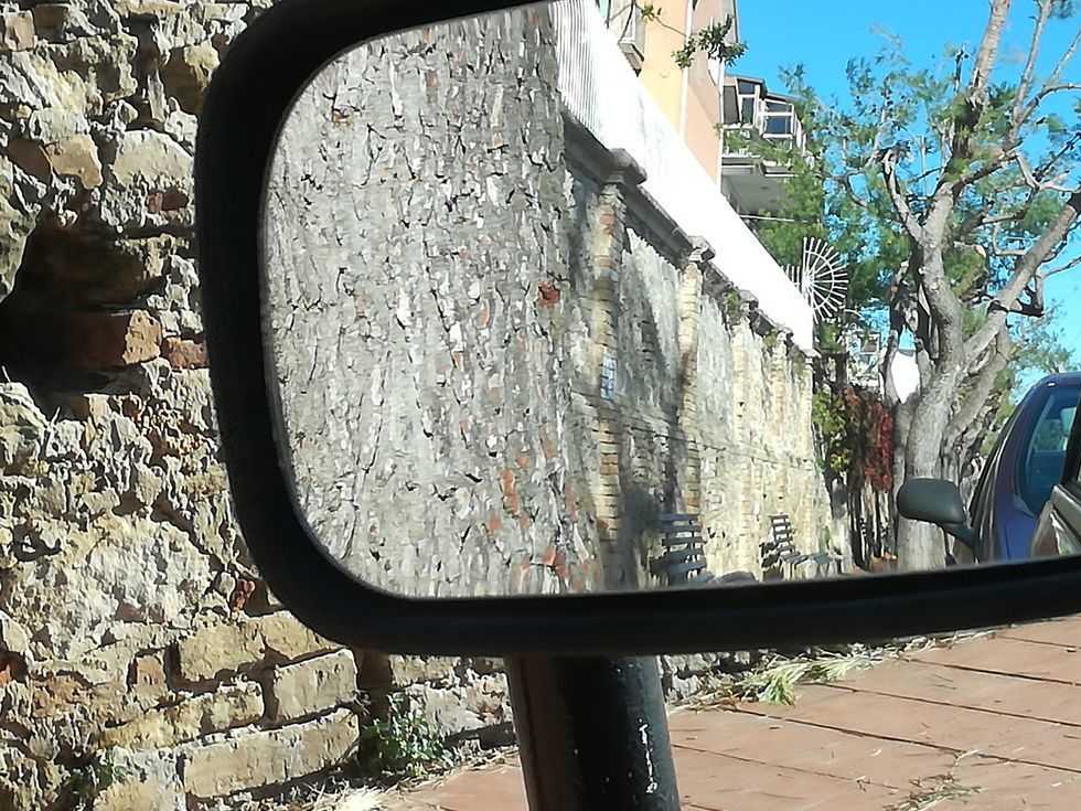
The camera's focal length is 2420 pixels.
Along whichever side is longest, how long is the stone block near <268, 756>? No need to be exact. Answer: 26 cm
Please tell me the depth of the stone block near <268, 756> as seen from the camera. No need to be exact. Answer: 348 cm
